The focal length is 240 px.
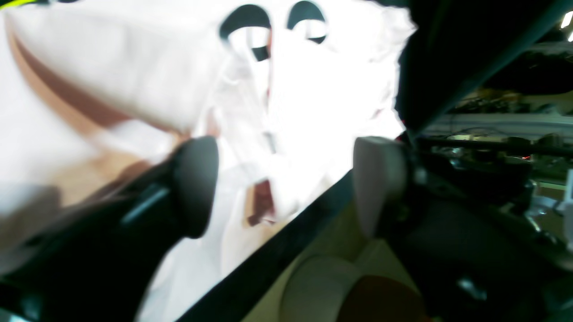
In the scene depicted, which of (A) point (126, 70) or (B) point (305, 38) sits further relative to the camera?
(B) point (305, 38)

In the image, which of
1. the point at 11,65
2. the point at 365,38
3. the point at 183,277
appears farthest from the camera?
the point at 365,38

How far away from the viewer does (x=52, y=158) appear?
10.8 cm

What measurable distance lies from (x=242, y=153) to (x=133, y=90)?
0.076m

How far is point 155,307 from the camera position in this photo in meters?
0.151

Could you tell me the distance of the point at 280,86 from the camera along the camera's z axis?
0.646ft

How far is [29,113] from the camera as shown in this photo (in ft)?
0.330

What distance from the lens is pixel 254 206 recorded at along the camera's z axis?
19.4cm

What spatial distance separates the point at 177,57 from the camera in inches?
5.36

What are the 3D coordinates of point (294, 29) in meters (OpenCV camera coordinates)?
(0.003, -0.112, 0.202)

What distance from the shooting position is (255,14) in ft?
0.566

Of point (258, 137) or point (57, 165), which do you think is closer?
point (57, 165)

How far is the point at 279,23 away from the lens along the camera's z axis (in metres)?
0.189

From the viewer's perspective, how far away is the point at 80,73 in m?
0.108

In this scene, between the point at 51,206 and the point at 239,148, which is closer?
the point at 51,206

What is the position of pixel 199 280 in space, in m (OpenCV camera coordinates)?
(-0.065, 0.083, 0.172)

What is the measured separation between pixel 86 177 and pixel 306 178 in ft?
0.554

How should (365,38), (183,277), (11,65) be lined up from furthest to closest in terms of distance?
(365,38)
(183,277)
(11,65)

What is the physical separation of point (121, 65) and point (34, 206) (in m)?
0.075

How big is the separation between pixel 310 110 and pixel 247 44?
0.082m

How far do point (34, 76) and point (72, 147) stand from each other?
0.032 m

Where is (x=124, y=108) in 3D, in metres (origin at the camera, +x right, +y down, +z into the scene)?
(-0.084, -0.028, 0.122)

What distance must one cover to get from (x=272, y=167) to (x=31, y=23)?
146mm
